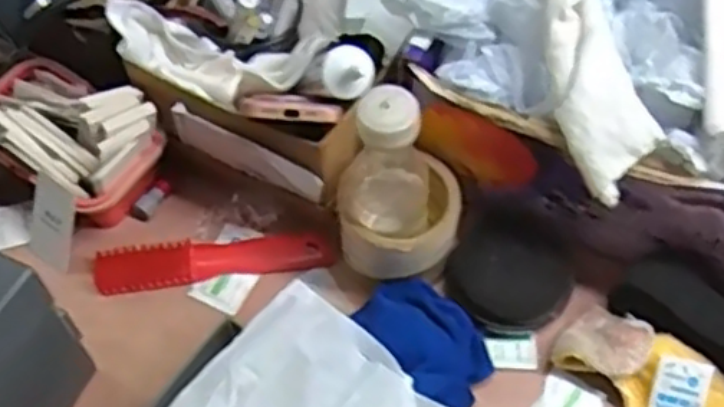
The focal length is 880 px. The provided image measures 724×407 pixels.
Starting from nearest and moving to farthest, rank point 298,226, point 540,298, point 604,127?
point 604,127 < point 540,298 < point 298,226

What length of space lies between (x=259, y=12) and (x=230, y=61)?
0.044 metres

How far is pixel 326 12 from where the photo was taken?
789mm

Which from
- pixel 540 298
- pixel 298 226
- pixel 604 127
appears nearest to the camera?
pixel 604 127

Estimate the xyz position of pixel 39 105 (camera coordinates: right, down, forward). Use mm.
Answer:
(-268, -81, 733)

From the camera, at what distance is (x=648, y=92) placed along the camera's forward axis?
1.966 feet

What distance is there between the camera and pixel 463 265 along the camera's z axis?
68.5cm

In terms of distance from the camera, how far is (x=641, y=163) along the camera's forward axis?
582 mm

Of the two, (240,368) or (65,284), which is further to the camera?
(65,284)

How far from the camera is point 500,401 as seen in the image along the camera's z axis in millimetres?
634

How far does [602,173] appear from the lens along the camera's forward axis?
22.60 inches

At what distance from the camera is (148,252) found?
71.2 centimetres

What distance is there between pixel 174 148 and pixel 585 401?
1.254ft

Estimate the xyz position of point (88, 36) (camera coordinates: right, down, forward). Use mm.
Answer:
(-223, -136, 720)

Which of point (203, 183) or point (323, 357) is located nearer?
point (323, 357)

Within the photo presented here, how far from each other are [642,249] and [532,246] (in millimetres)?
83

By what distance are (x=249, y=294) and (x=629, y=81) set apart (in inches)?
12.92

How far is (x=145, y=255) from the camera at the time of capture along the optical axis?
2.336 ft

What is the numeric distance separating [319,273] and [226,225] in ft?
0.295

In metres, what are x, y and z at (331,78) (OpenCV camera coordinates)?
(-0.022, -0.090, 0.637)

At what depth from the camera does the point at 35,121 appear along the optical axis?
71.4 cm

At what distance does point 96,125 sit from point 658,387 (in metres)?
0.460

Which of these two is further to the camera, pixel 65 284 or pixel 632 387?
pixel 65 284
